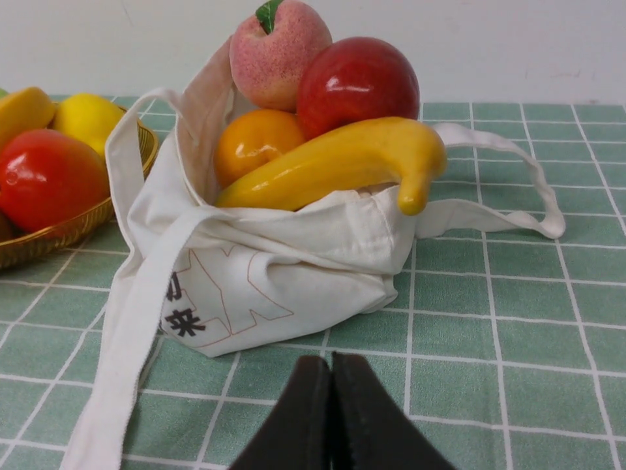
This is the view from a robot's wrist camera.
Give the pixel coordinates of the bag. (272, 275)
